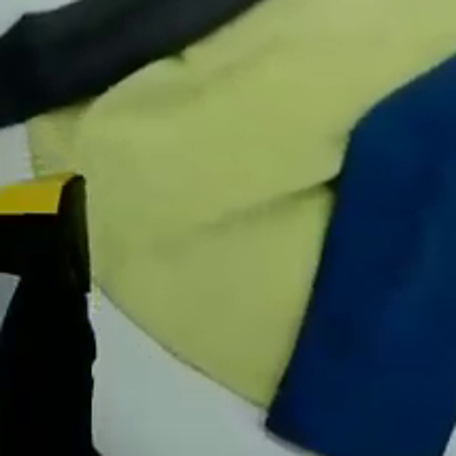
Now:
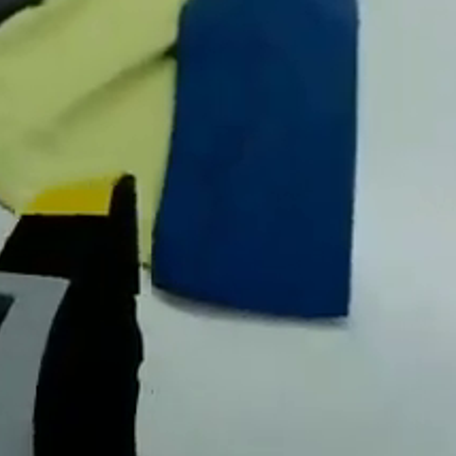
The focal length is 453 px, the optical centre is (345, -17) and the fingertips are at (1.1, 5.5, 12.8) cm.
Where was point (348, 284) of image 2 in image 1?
[444, 447]
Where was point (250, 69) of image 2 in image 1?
[412, 234]
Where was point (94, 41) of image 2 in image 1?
[242, 137]
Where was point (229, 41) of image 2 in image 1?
[396, 190]
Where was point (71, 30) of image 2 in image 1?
[217, 111]
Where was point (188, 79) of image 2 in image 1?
[344, 223]
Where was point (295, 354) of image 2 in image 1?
out of view
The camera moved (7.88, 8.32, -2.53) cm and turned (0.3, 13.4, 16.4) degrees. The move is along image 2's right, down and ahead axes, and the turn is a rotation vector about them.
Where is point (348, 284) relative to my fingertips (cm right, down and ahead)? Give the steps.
Same point in image 1: (444, 447)
Lens distortion: too large to triangulate
Depth ≈ 16.0 cm
Right of the camera ≈ 0.1 cm
Down from the camera ≈ 12.7 cm
From the fingertips = (right, down, depth) − fingertips = (0.1, 12.7, 16.0) − (1.1, 5.5, 12.8) = (-1.0, 7.2, 3.2) cm
Between the fingers? no
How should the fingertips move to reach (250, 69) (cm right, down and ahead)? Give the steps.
Same point in image 1: (412, 234)
Lens distortion: too large to triangulate
Depth ≈ 25.6 cm
Right of the camera ≈ -5.6 cm
Down from the camera ≈ 5.0 cm
From the fingertips = (right, down, depth) − fingertips = (-5.6, 5.0, 25.6) − (1.1, 5.5, 12.8) = (-6.7, -0.5, 12.8) cm
Between the fingers? no
